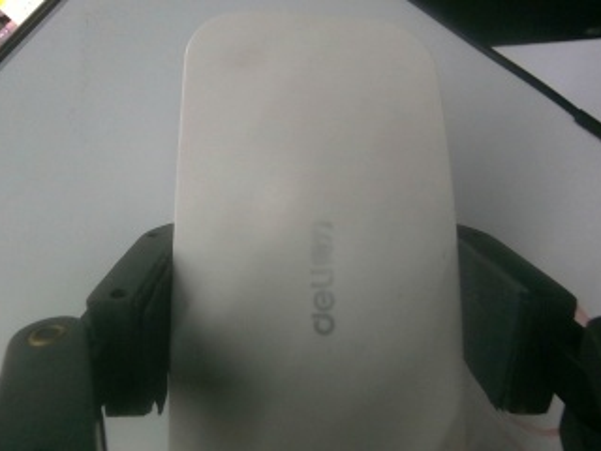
Q: what is distance of the eraser at (310, 233) to the camera
Answer in inches.
A: 3.4 inches.
Q: Out of pixel (400, 70) and pixel (590, 126), which is closer in?
A: Pixel (400, 70).
Q: distance from camera to pixel (278, 399)? Answer in inches.
A: 3.2 inches.
Q: If I drew a straight line from the eraser at (310, 233) to pixel (400, 70), how long would it be? Answer in inches.
A: 1.7 inches.
Q: How far does the camera sit from pixel (203, 294)? Answer in inches.
A: 3.2 inches.
Q: What's the range from the camera to pixel (301, 243)? Answer in inches.
A: 3.4 inches.
Q: How far away does pixel (355, 309) sit from the point where this was shot? Answer in inches.
A: 3.3 inches.
